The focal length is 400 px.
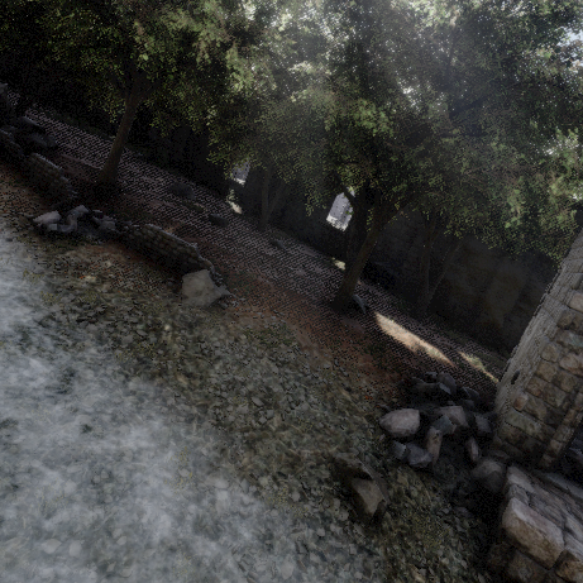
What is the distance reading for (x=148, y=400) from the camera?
26.4 feet

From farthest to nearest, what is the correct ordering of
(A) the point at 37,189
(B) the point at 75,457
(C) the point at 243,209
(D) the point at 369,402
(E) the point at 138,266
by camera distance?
(C) the point at 243,209
(A) the point at 37,189
(E) the point at 138,266
(D) the point at 369,402
(B) the point at 75,457

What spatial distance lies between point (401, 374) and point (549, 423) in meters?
3.76

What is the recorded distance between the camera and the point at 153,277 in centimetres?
1140

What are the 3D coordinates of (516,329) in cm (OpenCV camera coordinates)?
(1202, 197, 2122)

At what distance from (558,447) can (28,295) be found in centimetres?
1211

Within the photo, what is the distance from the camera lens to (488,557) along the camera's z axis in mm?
7462

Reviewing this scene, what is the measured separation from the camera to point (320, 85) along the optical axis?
10200 mm

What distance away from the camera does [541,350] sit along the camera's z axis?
8.85 m

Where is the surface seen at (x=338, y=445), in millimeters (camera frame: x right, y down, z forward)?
(997, 3183, 8719)

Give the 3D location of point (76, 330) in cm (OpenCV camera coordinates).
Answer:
(-456, 79, 899)

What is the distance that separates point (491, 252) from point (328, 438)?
16971 mm

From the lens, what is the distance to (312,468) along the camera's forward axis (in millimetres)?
8028

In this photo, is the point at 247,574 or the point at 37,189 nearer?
the point at 247,574

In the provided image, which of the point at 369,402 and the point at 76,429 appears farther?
the point at 369,402

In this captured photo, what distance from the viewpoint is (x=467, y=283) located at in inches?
868

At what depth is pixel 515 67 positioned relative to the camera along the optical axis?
9.08 metres

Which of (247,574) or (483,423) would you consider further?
(483,423)

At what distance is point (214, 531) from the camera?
645 cm

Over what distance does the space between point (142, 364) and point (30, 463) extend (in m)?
2.69

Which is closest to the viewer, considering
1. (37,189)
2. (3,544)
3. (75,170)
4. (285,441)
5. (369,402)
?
(3,544)

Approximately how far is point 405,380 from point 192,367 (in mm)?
5950

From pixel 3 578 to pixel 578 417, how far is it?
10128 mm
